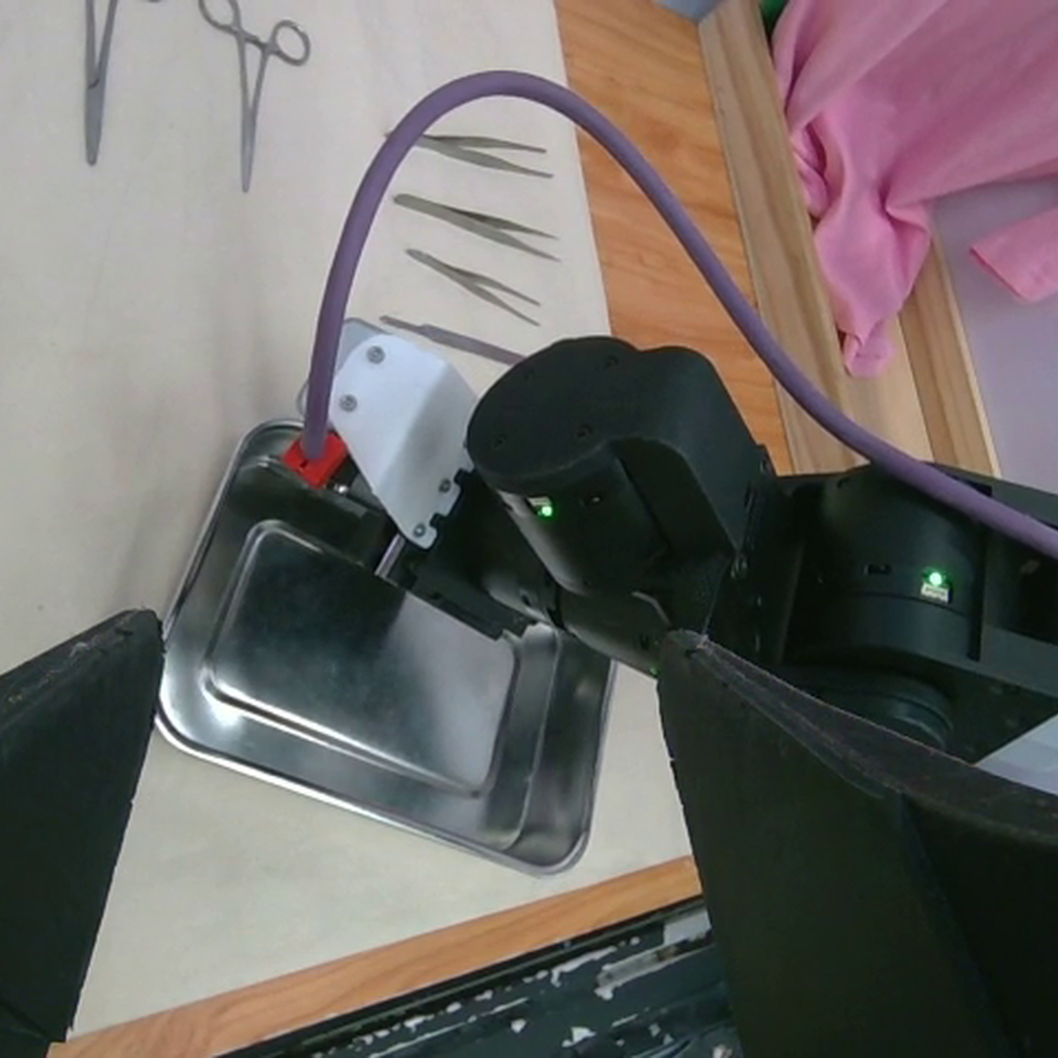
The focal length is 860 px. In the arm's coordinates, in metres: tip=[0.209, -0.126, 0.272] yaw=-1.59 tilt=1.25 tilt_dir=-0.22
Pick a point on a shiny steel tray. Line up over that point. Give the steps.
Shiny steel tray: pixel (316, 677)
Spot straight below the gripper: (88, 742)
Gap right in the picture ≈ 0.102 m
Gap up in the picture ≈ 0.039 m
Picture right, in the arm's axes = (cos(yaw), sin(yaw)) = (cos(-1.59), sin(-1.59)) = (-0.019, -1.000)
Picture up, in the arm's axes = (-sin(yaw), cos(yaw)) = (1.000, -0.019)
Move = gap right × picture right + gap up × picture up = 0.102 × (-0.019, -1.000) + 0.039 × (1.000, -0.019) = (0.037, -0.103) m
New position = tip + move = (0.209, -0.126) + (0.037, -0.103) = (0.246, -0.229) m
Distance to move = √(0.037² + (-0.103)²) = 0.109 m
Lined up to begin with (within 0.02 m)? 0.109 ≥ 0.02, so no
